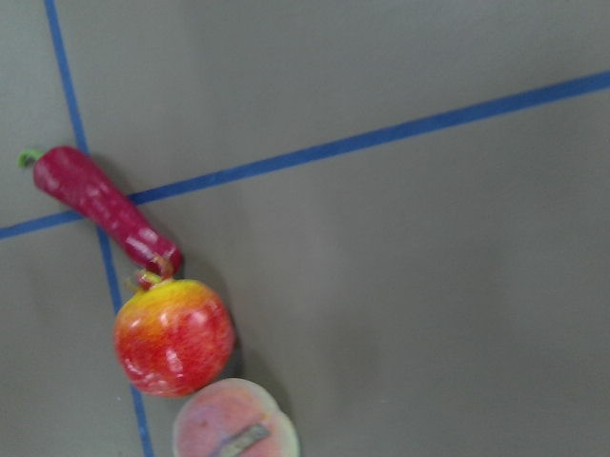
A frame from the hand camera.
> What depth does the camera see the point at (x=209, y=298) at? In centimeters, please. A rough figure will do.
Roughly 30 centimeters.
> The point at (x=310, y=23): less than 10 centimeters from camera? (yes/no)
No.
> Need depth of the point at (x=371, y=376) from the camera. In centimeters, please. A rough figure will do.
30 centimeters.
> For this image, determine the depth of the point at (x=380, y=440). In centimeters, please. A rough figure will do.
30 centimeters from the camera.
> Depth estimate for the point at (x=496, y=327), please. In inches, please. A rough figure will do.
11 inches, roughly.
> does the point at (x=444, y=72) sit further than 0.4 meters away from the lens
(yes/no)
No.
